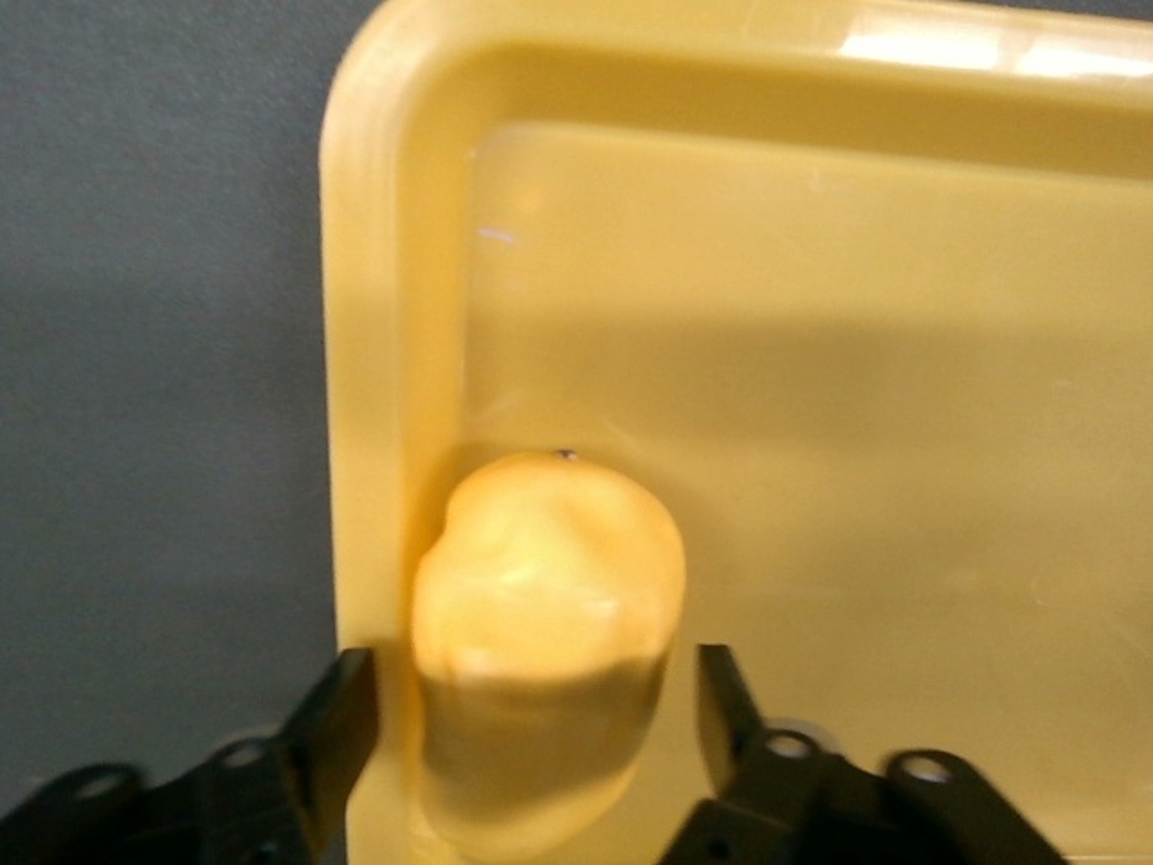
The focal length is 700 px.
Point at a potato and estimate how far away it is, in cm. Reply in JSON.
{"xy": [546, 624], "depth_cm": 13.6}
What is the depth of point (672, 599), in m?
0.150
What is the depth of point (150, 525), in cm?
17.3
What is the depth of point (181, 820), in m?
0.103
